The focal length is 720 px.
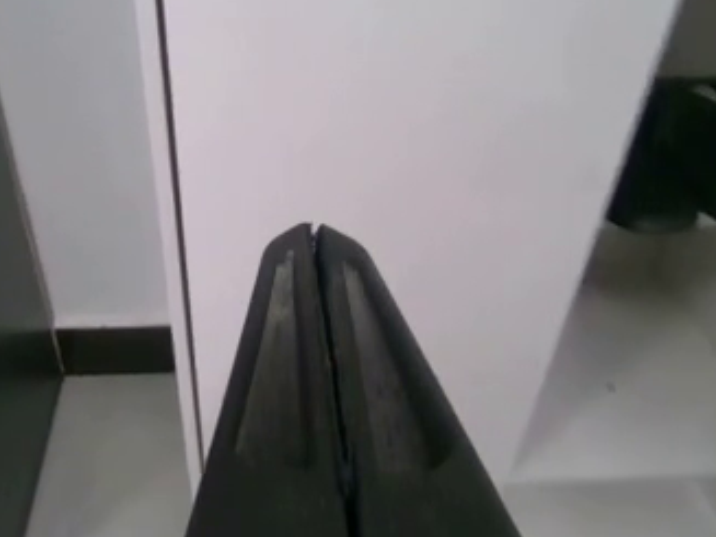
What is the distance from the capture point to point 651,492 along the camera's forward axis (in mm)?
713

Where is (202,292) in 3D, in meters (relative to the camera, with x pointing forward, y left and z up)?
(0.413, 0.091, -0.014)

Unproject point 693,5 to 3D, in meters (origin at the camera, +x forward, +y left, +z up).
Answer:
(0.631, -0.265, 0.211)

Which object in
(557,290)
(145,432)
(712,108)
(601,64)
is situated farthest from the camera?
(145,432)

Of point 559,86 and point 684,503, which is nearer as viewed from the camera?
point 559,86

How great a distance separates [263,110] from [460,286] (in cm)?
16.5

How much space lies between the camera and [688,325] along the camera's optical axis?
0.73m

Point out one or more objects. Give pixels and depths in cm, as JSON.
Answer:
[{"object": "pale floor", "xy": [106, 470], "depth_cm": 70.1}]

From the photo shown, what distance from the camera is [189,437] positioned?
499 millimetres

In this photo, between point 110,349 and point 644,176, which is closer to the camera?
point 644,176

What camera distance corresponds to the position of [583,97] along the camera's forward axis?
37.5cm

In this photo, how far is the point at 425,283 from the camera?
43.8 cm

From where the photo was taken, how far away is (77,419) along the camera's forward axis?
736mm

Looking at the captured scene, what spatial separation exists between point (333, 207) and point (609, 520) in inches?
18.46

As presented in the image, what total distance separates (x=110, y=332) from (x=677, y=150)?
1.822 ft

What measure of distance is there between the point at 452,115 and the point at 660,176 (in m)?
0.23

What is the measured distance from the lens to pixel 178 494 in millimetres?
691

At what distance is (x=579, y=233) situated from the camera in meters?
0.43
